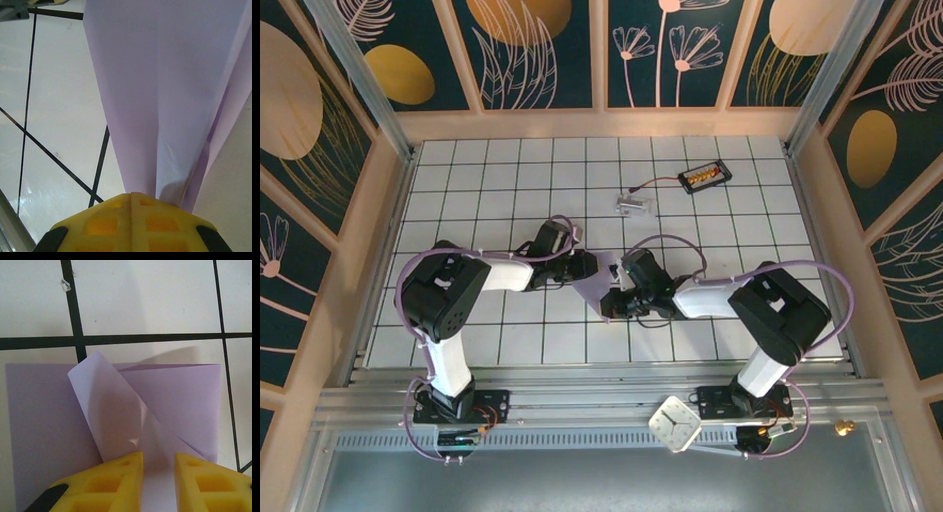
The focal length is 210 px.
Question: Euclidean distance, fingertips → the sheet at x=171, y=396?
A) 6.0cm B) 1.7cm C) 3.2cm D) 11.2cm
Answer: C)

